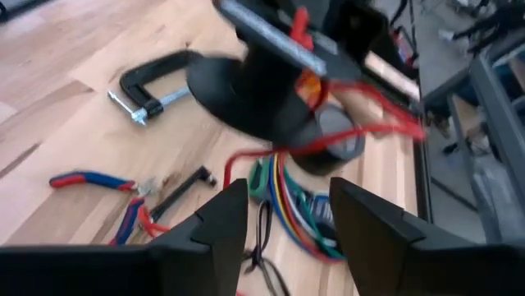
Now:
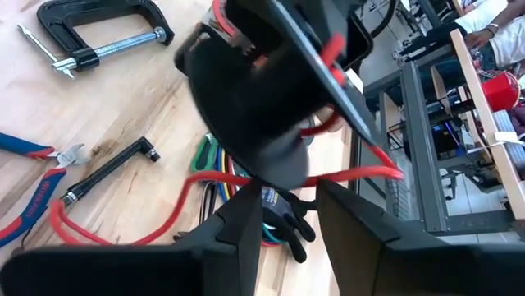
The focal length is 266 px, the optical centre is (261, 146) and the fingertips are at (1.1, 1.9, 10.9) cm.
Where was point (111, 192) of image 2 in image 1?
[181, 213]
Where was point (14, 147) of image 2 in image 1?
[108, 182]
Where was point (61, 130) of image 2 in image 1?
[139, 167]
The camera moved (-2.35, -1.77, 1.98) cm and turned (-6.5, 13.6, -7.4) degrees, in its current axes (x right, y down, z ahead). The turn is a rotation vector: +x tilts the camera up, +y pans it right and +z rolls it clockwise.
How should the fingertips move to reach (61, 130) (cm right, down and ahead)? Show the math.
In image 1: (139, 167)
Lens distortion: small
Corrected for the turn = (139, 167) rotated by (6.5, -13.6, 7.4) degrees = (51, 115)
Disparity in y = 115 - 130 = -15 px
Pixels from centre = 115 - 146 = -31 px
Depth = (focal length * move down - pixels from centre * move ahead) / disparity = (266 * (-1.77) - (-31) * 1.98) / (-15) = (-470.82 - (-61.38)) / (-15) = -409.44 / (-15) = 27.3 cm
Right of the camera ≈ -20.8 cm
Down from the camera ≈ -1.7 cm
Offset = (right, down, depth) - fingertips = (-20.8, -1.7, 27.3) - (1.1, 1.9, 10.9) = (-21.9, -3.6, 16.4) cm
Is that point where the fingertips would close? no
